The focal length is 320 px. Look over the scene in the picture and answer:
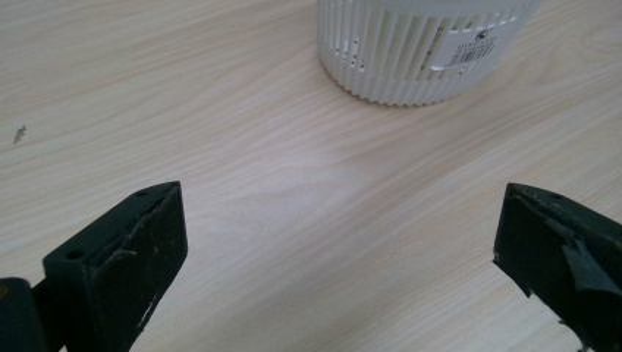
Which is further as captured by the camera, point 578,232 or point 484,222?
point 484,222

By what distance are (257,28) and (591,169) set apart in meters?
0.294

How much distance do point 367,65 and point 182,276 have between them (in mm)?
182

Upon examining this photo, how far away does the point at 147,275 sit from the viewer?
0.071m

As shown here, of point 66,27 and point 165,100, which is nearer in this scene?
point 165,100

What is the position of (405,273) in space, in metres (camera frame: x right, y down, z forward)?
(0.057, 0.059, 0.192)

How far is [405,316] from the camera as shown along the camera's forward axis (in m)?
0.180

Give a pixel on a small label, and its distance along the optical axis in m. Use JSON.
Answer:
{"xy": [468, 50], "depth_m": 0.202}

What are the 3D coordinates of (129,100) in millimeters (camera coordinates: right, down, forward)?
(-144, -60, 252)

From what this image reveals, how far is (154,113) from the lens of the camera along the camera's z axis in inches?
9.67

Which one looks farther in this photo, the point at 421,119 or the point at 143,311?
the point at 421,119

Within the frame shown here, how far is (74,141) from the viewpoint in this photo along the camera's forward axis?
23.2 cm

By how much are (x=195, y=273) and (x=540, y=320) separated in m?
0.202

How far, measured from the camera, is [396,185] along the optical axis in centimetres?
22.0

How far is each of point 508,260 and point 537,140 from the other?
202 millimetres

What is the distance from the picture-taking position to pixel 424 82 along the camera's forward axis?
0.225 meters

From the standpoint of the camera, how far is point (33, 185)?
0.215 metres

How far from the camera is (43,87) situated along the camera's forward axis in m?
0.257
